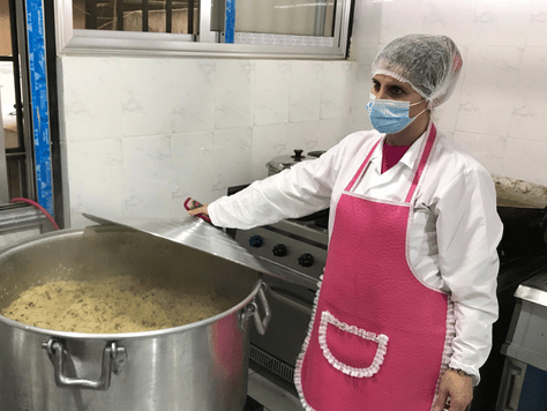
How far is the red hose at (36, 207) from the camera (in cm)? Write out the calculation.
Edge pixels: (10, 199), (59, 228)
True size ≈ 19.8 cm
Size in pixels = √((59 − 10)² + (228 − 199)²) = 57 px
Focal length ≈ 540 px
Depth = focal length × true size / size in pixels = 540 × 19.8 / 57 = 187.6 cm
